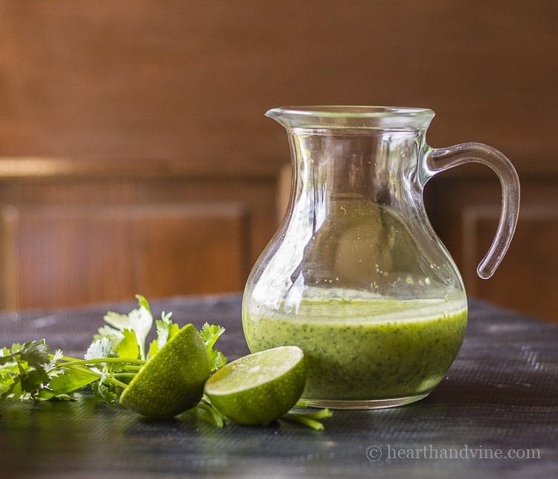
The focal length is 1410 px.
Query: Tell me the width of the glass pitcher in the real world.
Result: 0.155 meters
Query: What is the true 3D distance from the green salad dressing seen at (365, 344) to the glass pitcher seen at (367, 256)?
Result: 0.046 meters
Query: How long is the green salad dressing seen at (365, 344)?
Result: 0.105 meters
Query: Need the halved lime seen at (259, 385)'s length.
Result: 0.047 meters
Query: how long is the pitcher rim seen at (352, 117) actually, not in the image
Result: 0.085 meters
Query: how long the pitcher neck is?
Result: 0.064 meters
